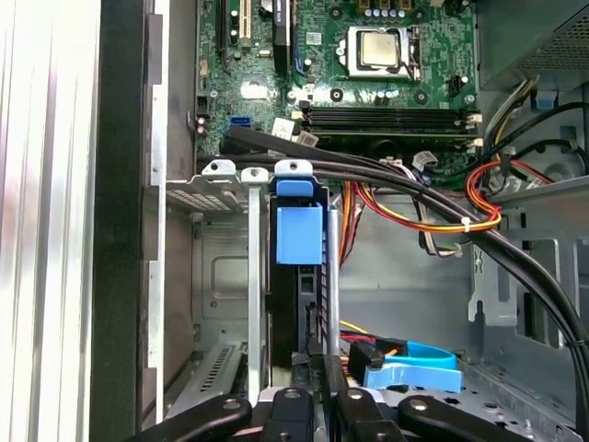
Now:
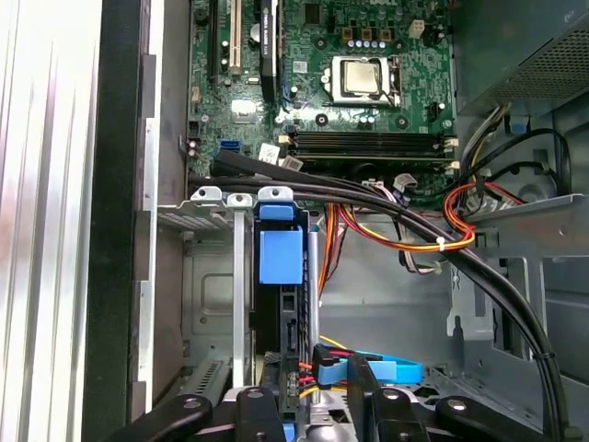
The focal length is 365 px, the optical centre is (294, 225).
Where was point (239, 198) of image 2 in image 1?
[254, 172]
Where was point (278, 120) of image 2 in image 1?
[291, 95]
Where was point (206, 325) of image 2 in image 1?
[217, 309]
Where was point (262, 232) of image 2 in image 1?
[280, 209]
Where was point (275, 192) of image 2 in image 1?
[293, 166]
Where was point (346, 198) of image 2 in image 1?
[364, 176]
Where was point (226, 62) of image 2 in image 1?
[236, 33]
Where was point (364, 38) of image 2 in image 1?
[382, 6]
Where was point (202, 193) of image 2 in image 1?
[214, 167]
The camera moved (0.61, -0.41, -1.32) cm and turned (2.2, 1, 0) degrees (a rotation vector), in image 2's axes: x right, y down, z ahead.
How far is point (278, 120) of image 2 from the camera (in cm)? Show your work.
In image 1: (291, 95)
Lens distortion: small
Corrected for the turn = (291, 95) rotated by (-2.2, -1, 0) degrees = (285, 111)
Parallax in y = 111 - 120 = -9 px, too small to triangulate
Depth by eye ≈ 32.7 cm
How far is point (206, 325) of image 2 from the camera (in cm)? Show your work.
In image 1: (217, 309)
Lens distortion: small
Corrected for the turn = (217, 309) rotated by (-2.2, -1, 0) degrees = (210, 324)
Parallax in x = 210 - 206 = 4 px, too small to triangulate
Depth by eye ≈ 32.2 cm
